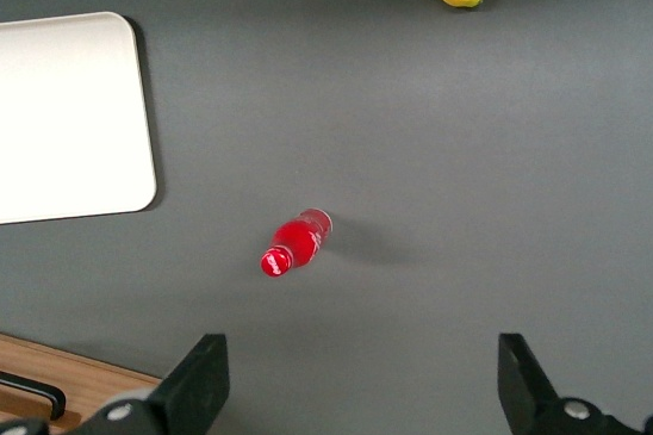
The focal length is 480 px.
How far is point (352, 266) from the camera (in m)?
0.633
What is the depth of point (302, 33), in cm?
60.1
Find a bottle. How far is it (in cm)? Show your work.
Location: (297, 243)
Edges: (277, 231), (313, 255)
Apparent span = √((313 - 277)² + (255 - 231)²) = 43 px
Actual span ≈ 4.8 cm
Depth = focal length × actual span / apparent span = 480 × 4.8 / 43 = 53.6 cm
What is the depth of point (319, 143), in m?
0.617
